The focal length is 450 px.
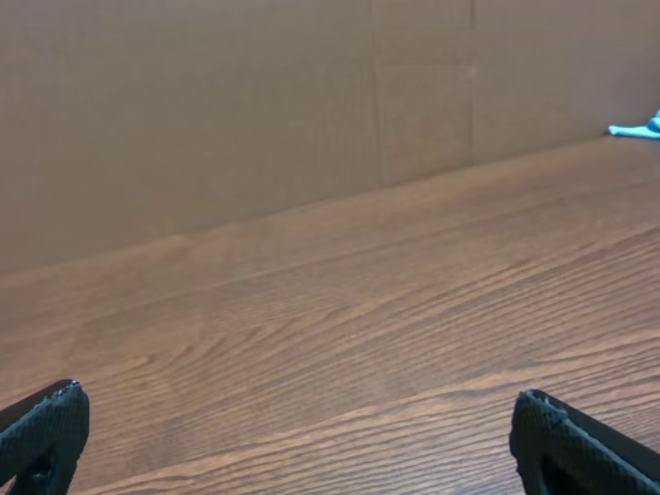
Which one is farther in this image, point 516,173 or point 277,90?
point 516,173

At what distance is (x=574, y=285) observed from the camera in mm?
403

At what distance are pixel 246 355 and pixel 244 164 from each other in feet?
0.978

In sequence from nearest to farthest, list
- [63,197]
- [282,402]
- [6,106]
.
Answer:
1. [282,402]
2. [6,106]
3. [63,197]

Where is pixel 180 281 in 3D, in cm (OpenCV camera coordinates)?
(-16.8, 3.8, 49.2)

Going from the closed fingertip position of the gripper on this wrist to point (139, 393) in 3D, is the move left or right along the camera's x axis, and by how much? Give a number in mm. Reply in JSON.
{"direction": "left", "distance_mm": 145}

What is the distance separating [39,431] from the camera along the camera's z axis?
0.075 m

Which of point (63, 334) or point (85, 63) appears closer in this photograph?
point (63, 334)

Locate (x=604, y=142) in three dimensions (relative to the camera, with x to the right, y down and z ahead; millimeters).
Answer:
(412, -158, 694)

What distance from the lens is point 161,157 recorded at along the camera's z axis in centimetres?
55.6

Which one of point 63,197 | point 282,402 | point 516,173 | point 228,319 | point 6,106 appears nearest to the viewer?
point 282,402

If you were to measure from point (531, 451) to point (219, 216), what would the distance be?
1.851ft

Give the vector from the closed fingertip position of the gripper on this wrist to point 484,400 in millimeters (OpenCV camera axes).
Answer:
(110, 69, 210)

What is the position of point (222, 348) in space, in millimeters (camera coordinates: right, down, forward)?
(-94, 88, 383)

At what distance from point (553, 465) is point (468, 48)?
24.40 inches

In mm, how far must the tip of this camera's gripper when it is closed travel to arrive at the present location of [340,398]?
238

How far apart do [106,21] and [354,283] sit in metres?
0.391

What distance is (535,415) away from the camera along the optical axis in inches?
3.53

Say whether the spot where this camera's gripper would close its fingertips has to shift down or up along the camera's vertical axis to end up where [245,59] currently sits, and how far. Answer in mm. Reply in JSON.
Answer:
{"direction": "up", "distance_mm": 259}

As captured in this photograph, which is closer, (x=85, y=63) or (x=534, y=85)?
(x=85, y=63)

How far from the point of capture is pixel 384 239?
0.517 m

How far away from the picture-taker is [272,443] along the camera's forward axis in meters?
0.293

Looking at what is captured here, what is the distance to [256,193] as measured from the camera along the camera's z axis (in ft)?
2.011

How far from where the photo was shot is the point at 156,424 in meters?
0.318

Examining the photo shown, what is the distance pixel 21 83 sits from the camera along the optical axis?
476 mm

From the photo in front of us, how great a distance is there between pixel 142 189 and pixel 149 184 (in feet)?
0.035

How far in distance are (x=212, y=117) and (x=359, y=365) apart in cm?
36.6
